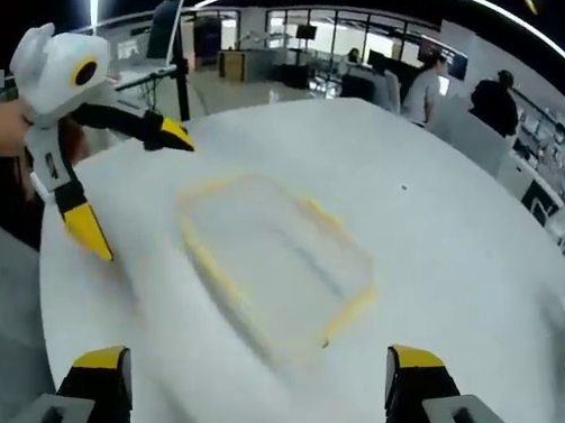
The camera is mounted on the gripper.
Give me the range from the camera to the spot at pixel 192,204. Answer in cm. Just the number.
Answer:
31.1
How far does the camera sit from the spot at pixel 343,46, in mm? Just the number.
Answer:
4059
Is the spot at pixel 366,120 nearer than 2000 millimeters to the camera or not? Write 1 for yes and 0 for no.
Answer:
1
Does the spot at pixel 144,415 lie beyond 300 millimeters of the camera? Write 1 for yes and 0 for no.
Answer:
0
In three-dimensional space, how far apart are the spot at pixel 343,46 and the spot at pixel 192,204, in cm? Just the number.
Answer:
537.5
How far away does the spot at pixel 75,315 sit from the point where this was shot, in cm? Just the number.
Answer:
16.2
